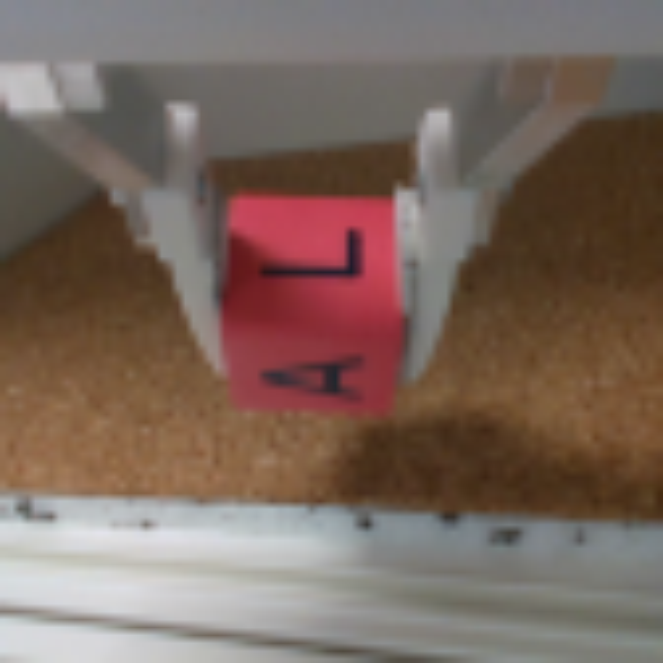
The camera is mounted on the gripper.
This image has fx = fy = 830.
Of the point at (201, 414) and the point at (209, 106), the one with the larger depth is the point at (209, 106).
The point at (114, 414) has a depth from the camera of twenty-six centimetres.
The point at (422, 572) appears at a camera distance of nineteen centimetres.
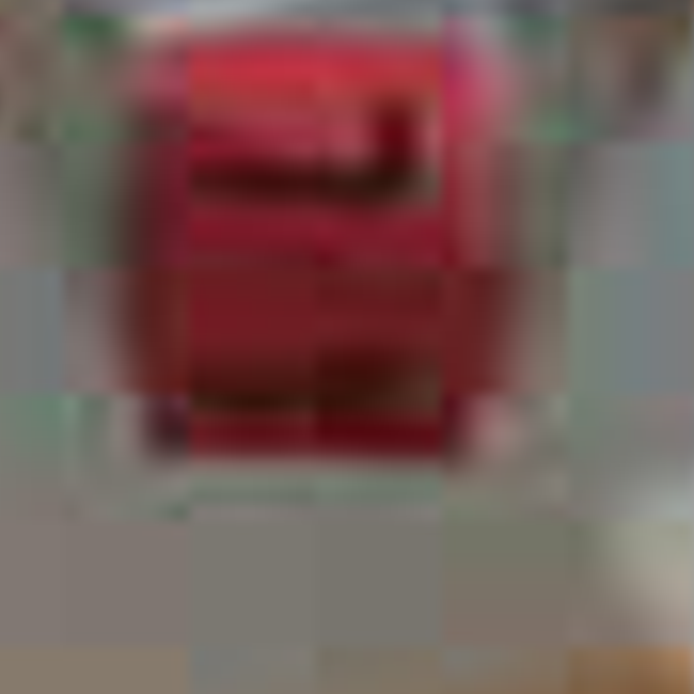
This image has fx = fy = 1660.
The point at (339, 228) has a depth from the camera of eighteen centimetres.
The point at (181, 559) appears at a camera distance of forty-four centimetres.
